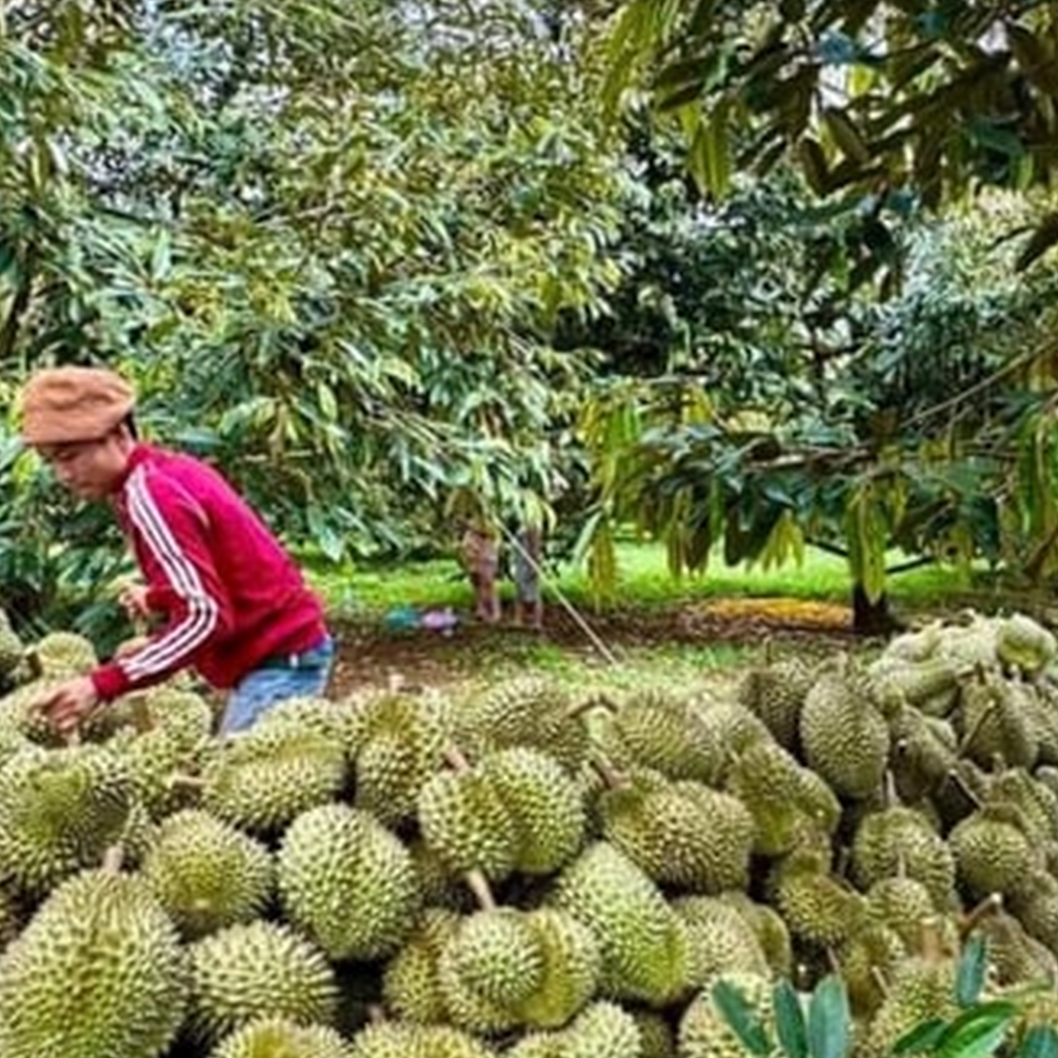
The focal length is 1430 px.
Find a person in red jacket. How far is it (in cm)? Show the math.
Location: (179, 561)
Edges: (46, 370), (276, 703)
Apparent span = √((276 - 46)² + (703 - 370)²) = 405 px
Physical span ≈ 75.1 cm
Depth = focal length × physical span / apparent span = 1430 × 75.1 / 405 = 265.2 cm
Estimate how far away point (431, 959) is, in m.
1.596
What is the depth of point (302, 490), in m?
4.627
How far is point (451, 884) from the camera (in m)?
1.666
